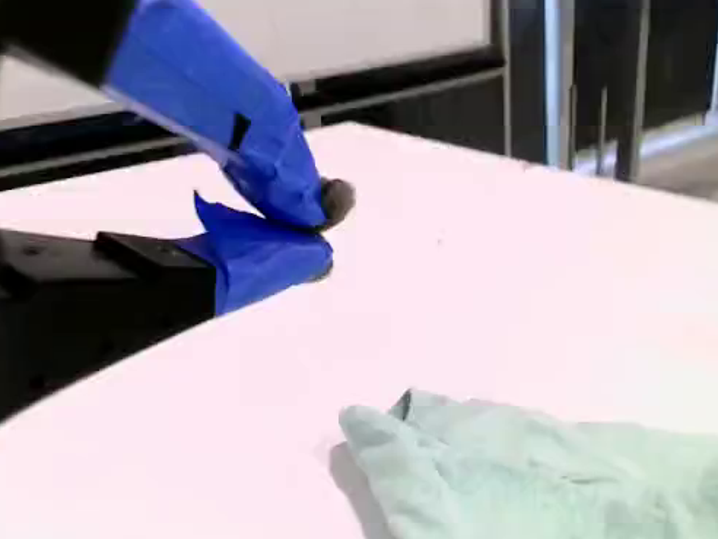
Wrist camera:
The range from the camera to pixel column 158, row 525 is 22.3 centimeters.
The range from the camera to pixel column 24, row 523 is 23.6 centimeters.
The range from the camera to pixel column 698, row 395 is 23.6 centimeters.
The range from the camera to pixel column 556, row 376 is 26.3 centimeters.
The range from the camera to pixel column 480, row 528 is 18.8 centimeters.
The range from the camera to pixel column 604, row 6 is 128.3 centimeters.
